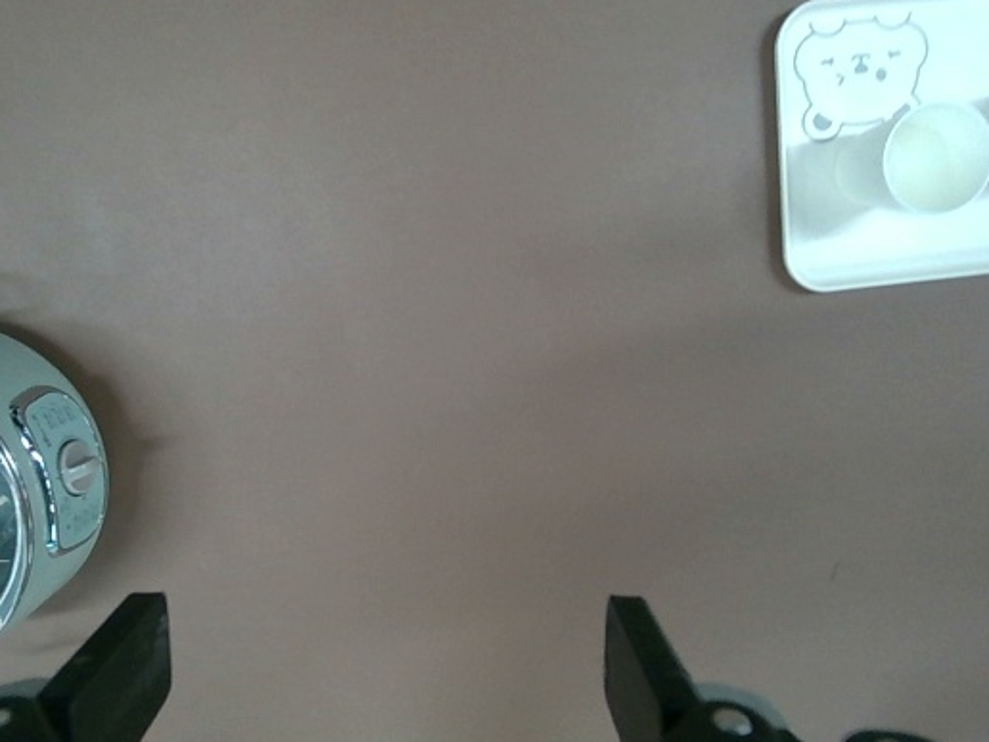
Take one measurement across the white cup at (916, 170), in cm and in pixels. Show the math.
Real span ≈ 7.4 cm
Endpoints: (916, 110), (916, 211)
Apparent span = 211 - 110 = 101 px
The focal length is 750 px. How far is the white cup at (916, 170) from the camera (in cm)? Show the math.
Depth = focal length * real span / apparent span = 750 * 7.4 / 101 = 55.0 cm
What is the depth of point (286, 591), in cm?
64.0
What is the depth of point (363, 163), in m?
0.585
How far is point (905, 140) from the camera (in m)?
0.526
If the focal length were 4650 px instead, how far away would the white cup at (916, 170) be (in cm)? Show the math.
Depth = focal length * real span / apparent span = 4650 * 7.4 / 101 = 340.7 cm
